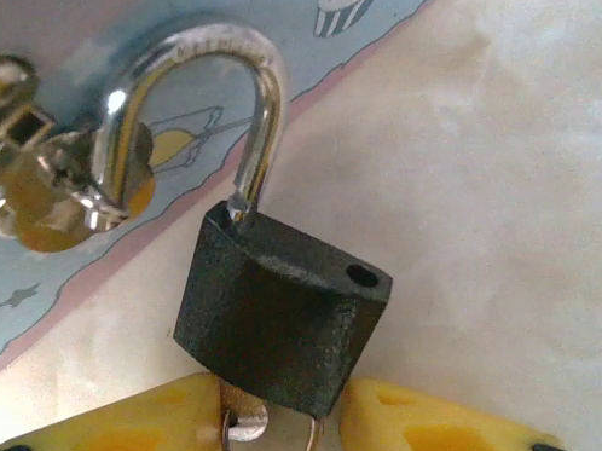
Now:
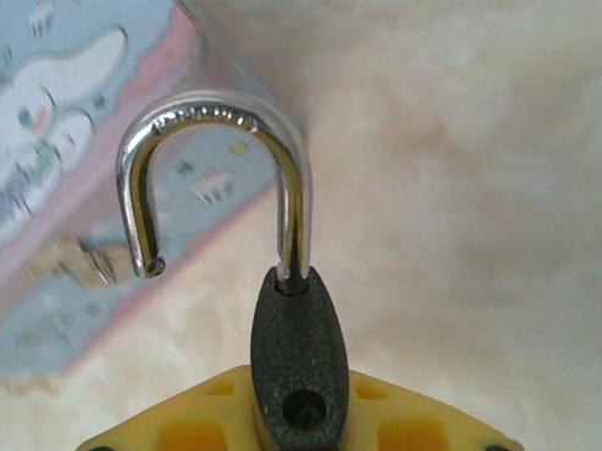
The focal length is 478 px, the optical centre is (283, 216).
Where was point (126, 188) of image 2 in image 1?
moved
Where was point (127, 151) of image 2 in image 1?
moved
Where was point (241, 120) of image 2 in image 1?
moved
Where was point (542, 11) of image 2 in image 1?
out of view
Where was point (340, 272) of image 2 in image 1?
hidden
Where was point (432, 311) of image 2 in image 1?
[450, 362]
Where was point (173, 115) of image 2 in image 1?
moved
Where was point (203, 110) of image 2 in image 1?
moved
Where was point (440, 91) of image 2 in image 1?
out of view
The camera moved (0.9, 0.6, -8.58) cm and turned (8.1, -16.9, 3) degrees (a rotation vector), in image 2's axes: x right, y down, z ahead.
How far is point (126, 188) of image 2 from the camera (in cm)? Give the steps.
Same point in image 1: it moved, so can't triangulate
Depth ≈ 7.9 cm
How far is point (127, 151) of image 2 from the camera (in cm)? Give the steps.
Same point in image 1: it moved, so can't triangulate
Depth ≈ 7.5 cm
